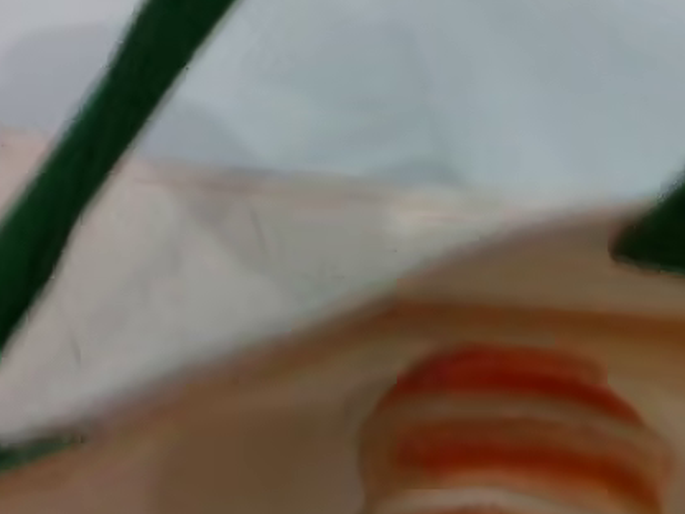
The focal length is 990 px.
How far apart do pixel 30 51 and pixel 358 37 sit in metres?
0.163

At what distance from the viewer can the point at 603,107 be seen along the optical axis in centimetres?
48.6

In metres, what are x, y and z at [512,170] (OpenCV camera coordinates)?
(0.076, -0.039, 0.451)

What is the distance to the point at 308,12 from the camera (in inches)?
20.70

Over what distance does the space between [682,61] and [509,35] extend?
8.7 centimetres

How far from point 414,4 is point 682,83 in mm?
143

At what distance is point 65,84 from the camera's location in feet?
1.503

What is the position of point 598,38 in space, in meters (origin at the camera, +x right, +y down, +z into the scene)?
(0.132, -0.113, 0.525)

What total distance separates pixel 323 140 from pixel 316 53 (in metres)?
0.068

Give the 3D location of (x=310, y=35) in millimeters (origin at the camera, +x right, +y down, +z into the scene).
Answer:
(-17, -114, 511)

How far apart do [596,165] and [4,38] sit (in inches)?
11.27

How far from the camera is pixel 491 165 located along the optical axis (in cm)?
45.1

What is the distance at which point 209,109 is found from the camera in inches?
18.23

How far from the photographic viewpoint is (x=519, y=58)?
50.9 cm

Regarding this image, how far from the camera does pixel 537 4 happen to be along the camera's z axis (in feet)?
1.789

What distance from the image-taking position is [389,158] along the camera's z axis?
0.449 metres

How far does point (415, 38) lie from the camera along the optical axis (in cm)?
51.5
